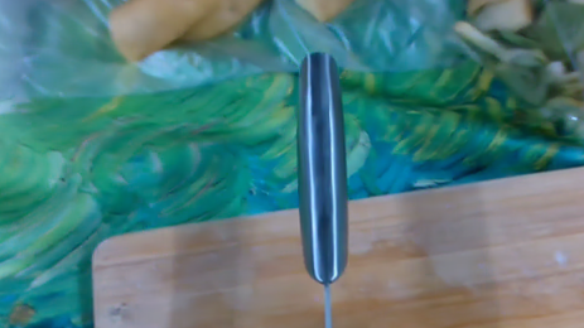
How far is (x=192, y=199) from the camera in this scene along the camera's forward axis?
332 mm

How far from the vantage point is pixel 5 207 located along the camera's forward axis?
33.7 centimetres

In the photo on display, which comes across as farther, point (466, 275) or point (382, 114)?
point (382, 114)

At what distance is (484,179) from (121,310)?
21.2 cm

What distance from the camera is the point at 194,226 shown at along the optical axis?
32.0 cm

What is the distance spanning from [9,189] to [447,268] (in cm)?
25.1

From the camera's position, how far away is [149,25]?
35.4cm

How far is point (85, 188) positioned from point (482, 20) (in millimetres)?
252

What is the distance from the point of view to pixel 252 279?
1.012 feet

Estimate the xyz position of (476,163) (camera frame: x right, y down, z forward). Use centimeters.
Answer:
(10.6, -0.1, 32.3)

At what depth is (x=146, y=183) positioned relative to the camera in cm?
33.6

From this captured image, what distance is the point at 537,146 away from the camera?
322mm

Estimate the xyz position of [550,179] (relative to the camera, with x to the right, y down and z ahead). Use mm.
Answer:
(144, 9, 308)

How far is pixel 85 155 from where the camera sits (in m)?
0.344

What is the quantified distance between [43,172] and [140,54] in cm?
8.9

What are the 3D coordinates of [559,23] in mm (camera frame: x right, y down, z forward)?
(146, -77, 307)

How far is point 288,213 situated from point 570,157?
165 millimetres

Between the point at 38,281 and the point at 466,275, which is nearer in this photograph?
the point at 466,275

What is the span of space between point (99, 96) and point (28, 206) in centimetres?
7.5

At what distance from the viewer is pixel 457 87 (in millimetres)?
340

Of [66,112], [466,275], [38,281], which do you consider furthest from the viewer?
[66,112]

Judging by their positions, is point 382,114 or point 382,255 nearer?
point 382,255

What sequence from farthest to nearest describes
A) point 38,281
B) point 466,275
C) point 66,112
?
1. point 66,112
2. point 38,281
3. point 466,275
